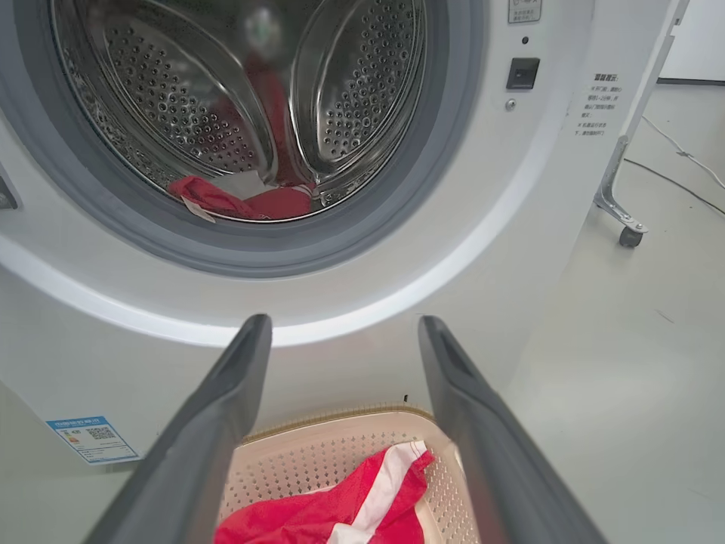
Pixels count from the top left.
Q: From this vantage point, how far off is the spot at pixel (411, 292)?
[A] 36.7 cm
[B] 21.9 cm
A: A
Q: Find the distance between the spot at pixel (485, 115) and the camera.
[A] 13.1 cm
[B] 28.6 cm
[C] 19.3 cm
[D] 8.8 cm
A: B
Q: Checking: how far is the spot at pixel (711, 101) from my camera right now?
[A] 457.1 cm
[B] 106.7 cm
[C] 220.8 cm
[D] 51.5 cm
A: C
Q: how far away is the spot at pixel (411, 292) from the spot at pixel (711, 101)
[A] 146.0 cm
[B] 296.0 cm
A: B
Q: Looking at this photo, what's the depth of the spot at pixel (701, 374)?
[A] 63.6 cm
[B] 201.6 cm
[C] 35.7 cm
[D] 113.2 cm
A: A
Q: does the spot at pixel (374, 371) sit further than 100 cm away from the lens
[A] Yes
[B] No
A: B
